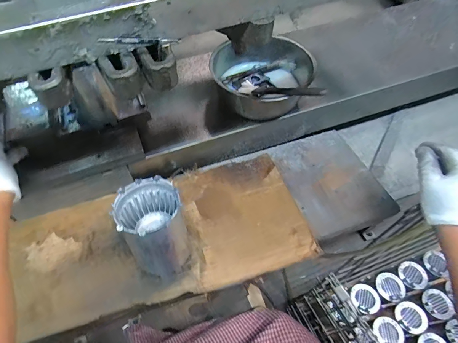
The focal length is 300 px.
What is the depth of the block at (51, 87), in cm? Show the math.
Opposite edges: (31, 89), (70, 79)
Real size ≈ 3.7 cm
Size in pixels = sqrt((70 - 31)^2 + (89 - 79)^2) = 40 px
Depth = focal length * real size / size in pixels = 300 * 3.7 / 40 = 27.8 cm
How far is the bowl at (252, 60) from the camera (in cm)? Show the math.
Opposite edges: (209, 70), (316, 70)
Real size ≈ 20.8 cm
Size in pixels = 316 - 209 = 107 px
Depth = focal length * real size / size in pixels = 300 * 20.8 / 107 = 58.3 cm
